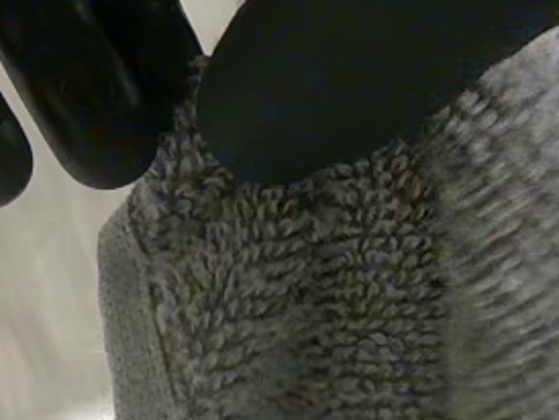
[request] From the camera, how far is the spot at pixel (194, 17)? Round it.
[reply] 78 centimeters
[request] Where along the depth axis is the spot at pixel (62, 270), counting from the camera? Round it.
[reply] 72 centimeters
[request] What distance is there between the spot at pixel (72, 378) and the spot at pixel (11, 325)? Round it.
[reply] 8 centimeters
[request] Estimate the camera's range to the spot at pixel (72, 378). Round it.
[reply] 73 centimeters
